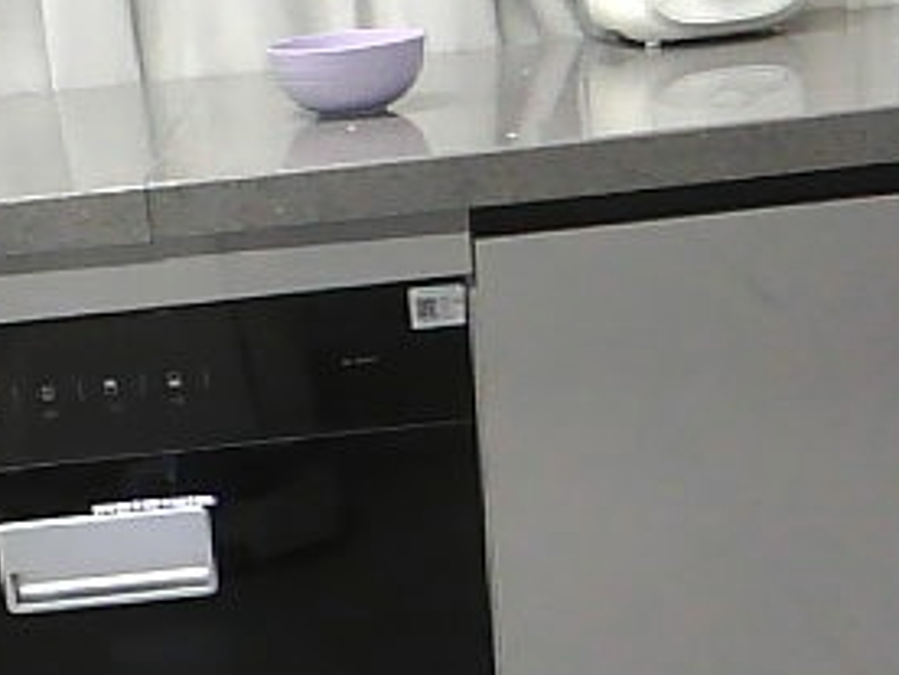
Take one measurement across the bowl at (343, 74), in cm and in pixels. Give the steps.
Physical span ≈ 11.8 cm
Opposite edges: (276, 79), (422, 69)
Span in the image = √((422 - 276)² + (79 - 69)²) = 146 px
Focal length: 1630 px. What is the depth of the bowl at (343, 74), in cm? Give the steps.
Depth = focal length × physical span / span in the image = 1630 × 11.8 / 146 = 131.7 cm
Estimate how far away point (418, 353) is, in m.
1.196
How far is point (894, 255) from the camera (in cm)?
116.9
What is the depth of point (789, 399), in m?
1.212
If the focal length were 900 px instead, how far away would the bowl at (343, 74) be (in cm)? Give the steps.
Depth = focal length × physical span / span in the image = 900 × 11.8 / 146 = 72.7 cm
